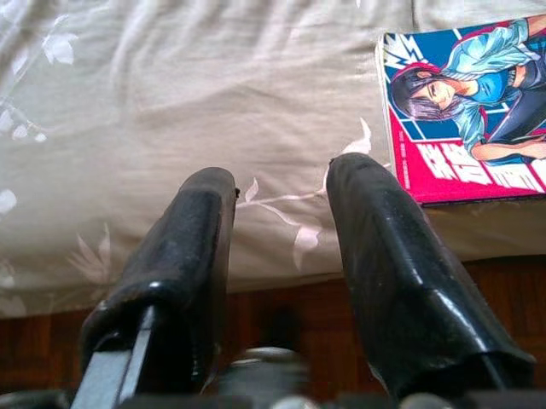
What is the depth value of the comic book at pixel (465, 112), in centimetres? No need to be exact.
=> around 28 cm
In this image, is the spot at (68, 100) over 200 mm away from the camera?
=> yes
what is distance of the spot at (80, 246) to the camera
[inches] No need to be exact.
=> around 12 in
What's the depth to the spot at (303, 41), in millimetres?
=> around 316 mm
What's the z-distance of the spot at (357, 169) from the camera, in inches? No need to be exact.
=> around 3 in
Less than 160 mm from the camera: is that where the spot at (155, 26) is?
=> no
